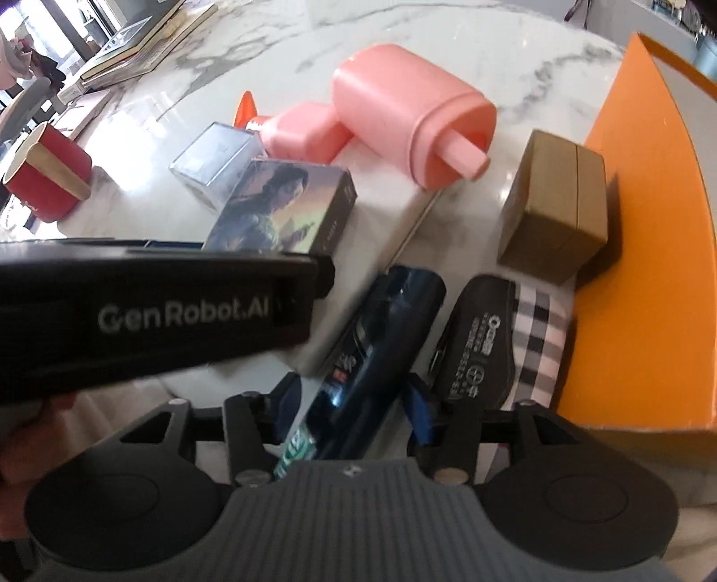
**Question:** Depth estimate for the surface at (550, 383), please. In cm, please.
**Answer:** 13.8 centimetres

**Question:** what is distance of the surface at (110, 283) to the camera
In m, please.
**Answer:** 0.037 metres

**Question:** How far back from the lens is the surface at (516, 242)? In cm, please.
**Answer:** 15.3 centimetres

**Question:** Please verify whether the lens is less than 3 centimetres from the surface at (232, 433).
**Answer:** Nope

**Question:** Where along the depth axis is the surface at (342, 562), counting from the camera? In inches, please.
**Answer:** 1.4 inches

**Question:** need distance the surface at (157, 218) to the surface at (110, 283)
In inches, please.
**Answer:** 9.4 inches

